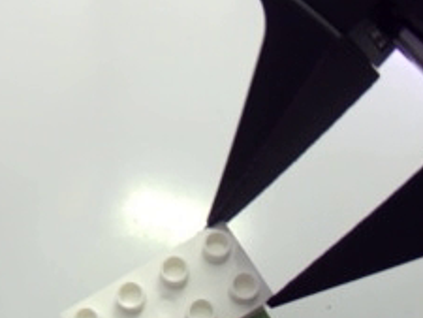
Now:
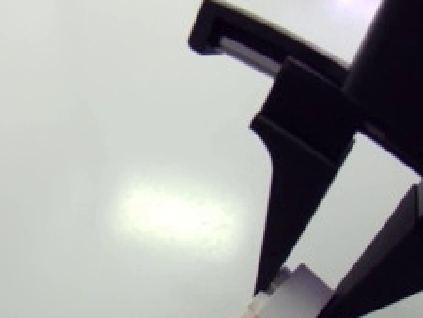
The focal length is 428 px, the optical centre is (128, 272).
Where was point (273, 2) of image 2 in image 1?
hidden
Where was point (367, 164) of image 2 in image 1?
hidden
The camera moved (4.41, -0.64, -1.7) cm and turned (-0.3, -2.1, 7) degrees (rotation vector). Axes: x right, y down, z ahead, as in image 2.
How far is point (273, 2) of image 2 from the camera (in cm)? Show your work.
In image 1: hidden, so can't triangulate
Depth ≈ 35.3 cm
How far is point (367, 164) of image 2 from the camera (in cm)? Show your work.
In image 1: hidden, so can't triangulate
Depth ≈ 26.2 cm
